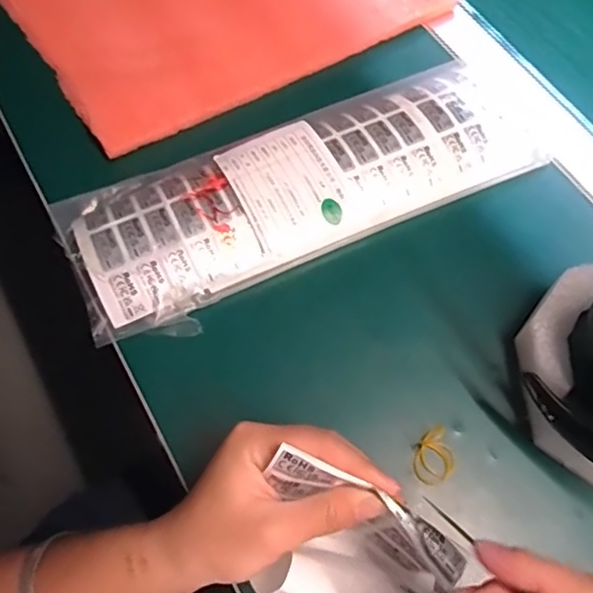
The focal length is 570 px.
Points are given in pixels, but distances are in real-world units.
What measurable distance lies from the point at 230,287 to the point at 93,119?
178 millimetres

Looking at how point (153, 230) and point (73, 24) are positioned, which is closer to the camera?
point (153, 230)

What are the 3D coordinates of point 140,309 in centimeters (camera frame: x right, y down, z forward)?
(-10.3, 0.8, 37.8)

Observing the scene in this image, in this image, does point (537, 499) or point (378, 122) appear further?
point (378, 122)

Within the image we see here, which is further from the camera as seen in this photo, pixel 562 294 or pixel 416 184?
pixel 416 184

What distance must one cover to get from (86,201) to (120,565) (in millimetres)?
242

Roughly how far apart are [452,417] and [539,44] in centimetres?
104.0

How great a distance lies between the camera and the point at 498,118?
42.7 centimetres

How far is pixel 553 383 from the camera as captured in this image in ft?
1.073

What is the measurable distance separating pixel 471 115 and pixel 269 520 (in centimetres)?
31.9

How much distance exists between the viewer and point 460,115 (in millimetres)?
424

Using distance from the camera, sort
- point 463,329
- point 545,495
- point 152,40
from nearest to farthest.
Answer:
point 545,495 < point 463,329 < point 152,40

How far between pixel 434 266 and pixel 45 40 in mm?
372

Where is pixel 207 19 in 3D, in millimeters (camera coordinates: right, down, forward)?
(-75, -233, 482)

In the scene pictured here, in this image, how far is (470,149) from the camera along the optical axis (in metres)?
0.418

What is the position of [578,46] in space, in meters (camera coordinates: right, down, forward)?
(0.537, -0.476, 1.089)

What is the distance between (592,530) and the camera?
0.333 meters

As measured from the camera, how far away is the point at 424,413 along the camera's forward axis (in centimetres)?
37.9

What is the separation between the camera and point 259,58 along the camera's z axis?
46.5 cm

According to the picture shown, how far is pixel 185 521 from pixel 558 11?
3.823 ft

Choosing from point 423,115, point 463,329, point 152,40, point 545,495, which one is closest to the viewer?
point 545,495

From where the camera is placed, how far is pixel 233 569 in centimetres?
27.9

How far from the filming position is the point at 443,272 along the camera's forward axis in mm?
403
